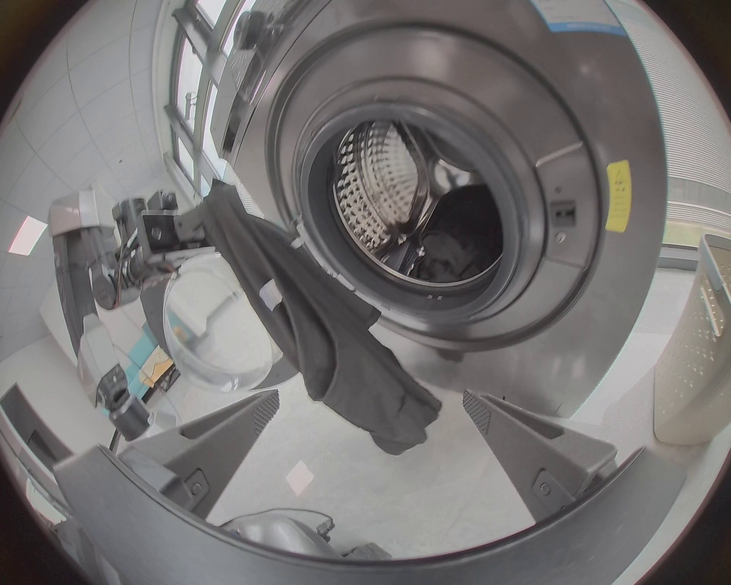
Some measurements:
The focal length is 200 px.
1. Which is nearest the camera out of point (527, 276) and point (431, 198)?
Point (527, 276)
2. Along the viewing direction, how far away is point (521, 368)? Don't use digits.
Two hundred fifty-five millimetres
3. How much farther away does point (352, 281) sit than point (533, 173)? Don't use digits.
Two hundred seventy-three millimetres
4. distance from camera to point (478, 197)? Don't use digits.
Three hundred eighty-eight millimetres
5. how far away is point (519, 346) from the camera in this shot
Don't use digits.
Two hundred thirty-one millimetres
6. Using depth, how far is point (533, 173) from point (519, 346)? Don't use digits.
Two hundred twenty-four millimetres
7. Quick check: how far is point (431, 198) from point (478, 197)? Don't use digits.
One hundred twelve millimetres
